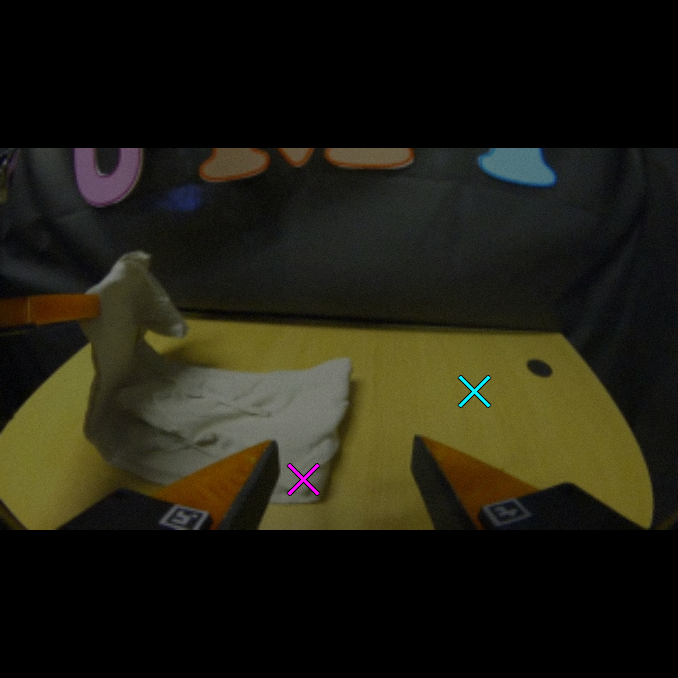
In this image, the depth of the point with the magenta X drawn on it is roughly 26.7 cm.
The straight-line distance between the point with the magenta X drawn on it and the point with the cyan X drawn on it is 30.1 cm.
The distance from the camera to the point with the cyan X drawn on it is 41.1 cm.
